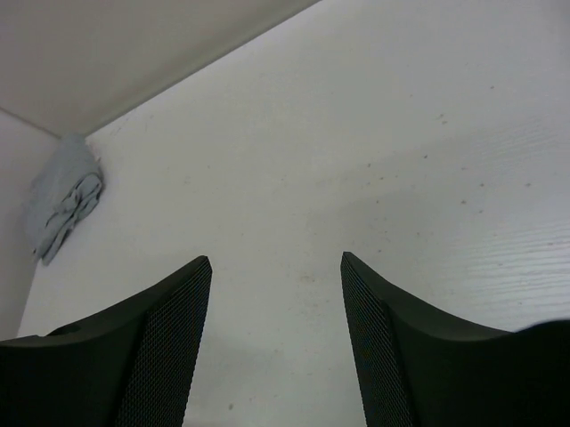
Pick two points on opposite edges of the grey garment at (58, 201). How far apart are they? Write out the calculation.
Physical size ≈ 20.9 cm
Edge pixels: (30, 242), (91, 154)
Size in pixels = √((91 − 30)² + (242 − 154)²) = 107 px
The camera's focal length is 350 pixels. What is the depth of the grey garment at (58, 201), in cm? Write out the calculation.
Distance = focal length × physical size ÷ size in pixels = 350 × 20.9 ÷ 107 = 68.4 cm
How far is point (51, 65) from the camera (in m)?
0.623
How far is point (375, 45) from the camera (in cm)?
38.7
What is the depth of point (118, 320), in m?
0.082
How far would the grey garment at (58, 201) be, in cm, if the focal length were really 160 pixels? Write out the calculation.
Distance = focal length × physical size ÷ size in pixels = 160 × 20.9 ÷ 107 = 31.3 cm
